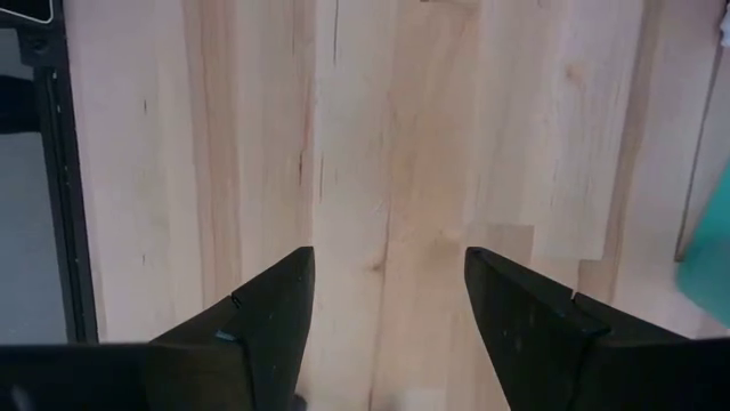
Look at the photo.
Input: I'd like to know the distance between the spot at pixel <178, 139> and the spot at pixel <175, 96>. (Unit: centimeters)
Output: 2.4
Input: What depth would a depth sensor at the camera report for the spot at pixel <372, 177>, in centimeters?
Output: 21.8
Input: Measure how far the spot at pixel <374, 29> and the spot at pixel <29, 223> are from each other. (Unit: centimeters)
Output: 23.9
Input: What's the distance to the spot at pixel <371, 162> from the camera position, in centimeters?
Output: 21.6
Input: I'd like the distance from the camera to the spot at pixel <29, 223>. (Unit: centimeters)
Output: 22.6
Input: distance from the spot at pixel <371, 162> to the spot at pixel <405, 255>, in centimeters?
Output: 6.0
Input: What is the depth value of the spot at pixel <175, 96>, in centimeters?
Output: 21.1
